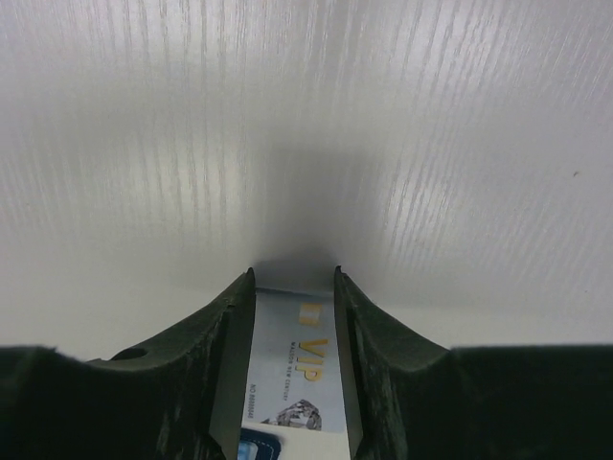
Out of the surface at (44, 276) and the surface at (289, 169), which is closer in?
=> the surface at (289, 169)
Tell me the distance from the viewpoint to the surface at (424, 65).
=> 4.4 inches
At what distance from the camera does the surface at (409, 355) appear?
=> 2.8 inches
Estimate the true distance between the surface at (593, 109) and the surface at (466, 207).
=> 1.8 inches
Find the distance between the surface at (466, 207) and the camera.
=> 5.1 inches
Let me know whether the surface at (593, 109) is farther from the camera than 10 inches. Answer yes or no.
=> no
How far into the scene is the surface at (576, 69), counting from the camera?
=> 4.3 inches
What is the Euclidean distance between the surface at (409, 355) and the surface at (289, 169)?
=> 3.0 inches
